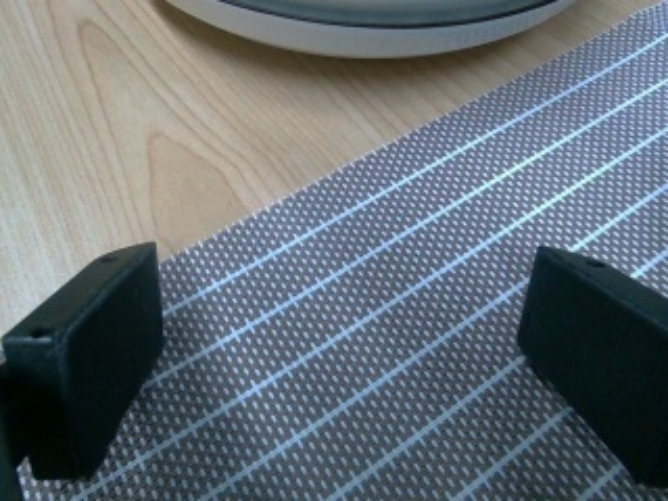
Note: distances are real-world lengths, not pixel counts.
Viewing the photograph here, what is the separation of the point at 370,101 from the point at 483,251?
0.184 feet

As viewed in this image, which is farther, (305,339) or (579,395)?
(305,339)

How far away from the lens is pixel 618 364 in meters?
0.070

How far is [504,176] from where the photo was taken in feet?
0.413

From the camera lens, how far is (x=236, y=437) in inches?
3.54

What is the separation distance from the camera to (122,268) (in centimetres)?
7.4

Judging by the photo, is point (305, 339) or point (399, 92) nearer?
point (305, 339)

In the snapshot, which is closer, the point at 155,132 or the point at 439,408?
the point at 439,408

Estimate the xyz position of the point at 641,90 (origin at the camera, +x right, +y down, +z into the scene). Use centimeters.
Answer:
(9.3, -4.8, 14.5)

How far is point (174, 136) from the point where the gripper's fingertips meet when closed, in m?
0.060

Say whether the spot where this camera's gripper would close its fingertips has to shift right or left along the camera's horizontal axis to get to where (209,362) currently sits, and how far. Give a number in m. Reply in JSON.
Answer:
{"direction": "left", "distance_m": 0.026}

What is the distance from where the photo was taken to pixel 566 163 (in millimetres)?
129

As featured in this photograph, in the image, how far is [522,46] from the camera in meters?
0.152

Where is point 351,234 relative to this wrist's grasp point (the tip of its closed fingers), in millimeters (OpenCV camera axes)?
(5, -10, 1)

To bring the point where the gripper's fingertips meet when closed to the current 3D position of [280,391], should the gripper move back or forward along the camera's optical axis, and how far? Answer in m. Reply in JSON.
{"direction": "back", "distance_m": 0.018}

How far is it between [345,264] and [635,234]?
7.4cm

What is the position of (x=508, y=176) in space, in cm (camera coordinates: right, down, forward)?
(4.6, -2.0, 12.6)

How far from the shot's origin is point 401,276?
0.360ft

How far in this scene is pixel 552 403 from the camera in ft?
0.322

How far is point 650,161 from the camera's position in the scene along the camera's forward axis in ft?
0.431

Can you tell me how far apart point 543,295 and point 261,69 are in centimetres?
10.4

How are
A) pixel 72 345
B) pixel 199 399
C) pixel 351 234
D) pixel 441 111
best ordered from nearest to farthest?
pixel 72 345 → pixel 199 399 → pixel 351 234 → pixel 441 111

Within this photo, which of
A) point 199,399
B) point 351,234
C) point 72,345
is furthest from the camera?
point 351,234

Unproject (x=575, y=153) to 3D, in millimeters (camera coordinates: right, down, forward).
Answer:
(66, -27, 131)

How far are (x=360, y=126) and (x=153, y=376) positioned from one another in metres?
0.086

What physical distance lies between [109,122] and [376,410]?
0.107 meters

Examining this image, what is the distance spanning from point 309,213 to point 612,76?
0.351 feet
